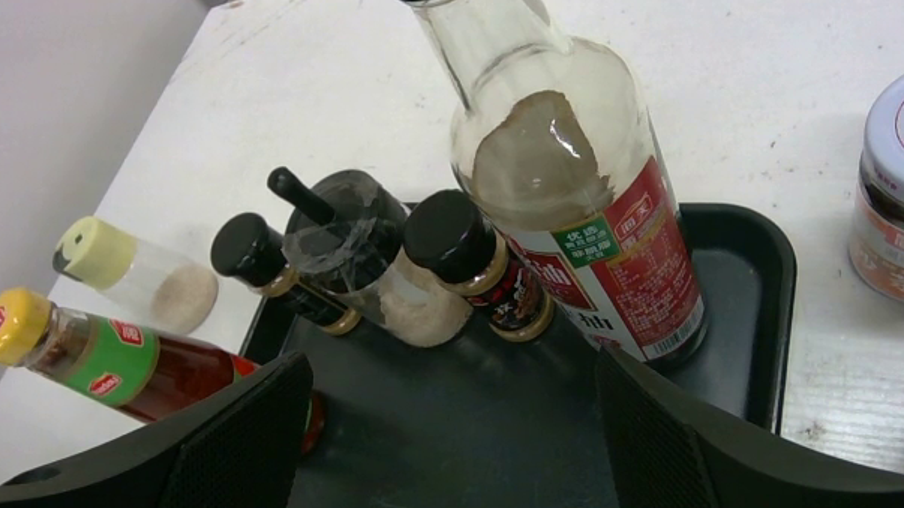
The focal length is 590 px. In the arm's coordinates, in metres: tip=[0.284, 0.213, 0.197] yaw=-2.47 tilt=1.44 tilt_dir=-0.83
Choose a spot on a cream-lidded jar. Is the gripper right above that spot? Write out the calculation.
Cream-lidded jar: pixel (900, 222)
Where the gripper would land: (631, 493)
Error right in the picture ≈ 0.131 m
Error up in the picture ≈ 0.070 m
Picture right, in the arm's axes = (cos(yaw), sin(yaw)) = (cos(-2.47), sin(-2.47)) = (-0.783, -0.622)
Picture up, in the arm's axes = (-sin(yaw), cos(yaw)) = (0.622, -0.783)
Move = error right * picture right + error up * picture up = 0.131 * (-0.783, -0.622) + 0.070 * (0.622, -0.783) = (-0.059, -0.136) m
Target = tip + move = (0.284, 0.213) + (-0.059, -0.136) = (0.225, 0.077) m
Length of the move = sqrt((-0.059)^2 + (-0.136)^2) = 0.148 m
Lined up (within 0.02 m)? 0.148 >= 0.02, so no
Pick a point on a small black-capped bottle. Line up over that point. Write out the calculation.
Small black-capped bottle: pixel (248, 248)
Where the gripper would land: (631, 493)
Error right in the picture ≈ -0.169 m
Error up in the picture ≈ 0.130 m
Picture right, in the arm's axes = (cos(yaw), sin(yaw)) = (cos(-2.47), sin(-2.47)) = (-0.783, -0.622)
Picture up, in the arm's axes = (-sin(yaw), cos(yaw)) = (0.622, -0.783)
Move = error right * picture right + error up * picture up = -0.169 * (-0.783, -0.622) + 0.130 * (0.622, -0.783) = (0.213, 0.003) m
Target = tip + move = (0.284, 0.213) + (0.213, 0.003) = (0.497, 0.216) m
Length of the move = sqrt(0.213^2 + 0.003^2) = 0.213 m
Already lined up (within 0.02 m)? 0.213 >= 0.02, so no
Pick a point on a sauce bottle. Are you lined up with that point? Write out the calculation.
Sauce bottle: pixel (141, 372)
Where the gripper would land: (631, 493)
Error right in the picture ≈ -0.194 m
Error up in the picture ≈ 0.051 m
Picture right, in the arm's axes = (cos(yaw), sin(yaw)) = (cos(-2.47), sin(-2.47)) = (-0.783, -0.622)
Picture up, in the arm's axes = (-sin(yaw), cos(yaw)) = (0.622, -0.783)
Move = error right * picture right + error up * picture up = -0.194 * (-0.783, -0.622) + 0.051 * (0.622, -0.783) = (0.184, 0.081) m
Target = tip + move = (0.284, 0.213) + (0.184, 0.081) = (0.468, 0.294) m
Length of the move = sqrt(0.184^2 + 0.081^2) = 0.201 m
Lined up (within 0.02 m)? 0.201 >= 0.02, so no
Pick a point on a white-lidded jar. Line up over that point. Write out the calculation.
White-lidded jar: pixel (171, 292)
Where the gripper would land: (631, 493)
Error right in the picture ≈ -0.329 m
Error up in the picture ≈ 0.180 m
Picture right, in the arm's axes = (cos(yaw), sin(yaw)) = (cos(-2.47), sin(-2.47)) = (-0.783, -0.622)
Picture up, in the arm's axes = (-sin(yaw), cos(yaw)) = (0.622, -0.783)
Move = error right * picture right + error up * picture up = -0.329 * (-0.783, -0.622) + 0.180 * (0.622, -0.783) = (0.370, 0.064) m
Target = tip + move = (0.284, 0.213) + (0.370, 0.064) = (0.654, 0.277) m
Length of the move = sqrt(0.370^2 + 0.064^2) = 0.375 m
Already lined up (within 0.02 m)? 0.375 >= 0.02, so no
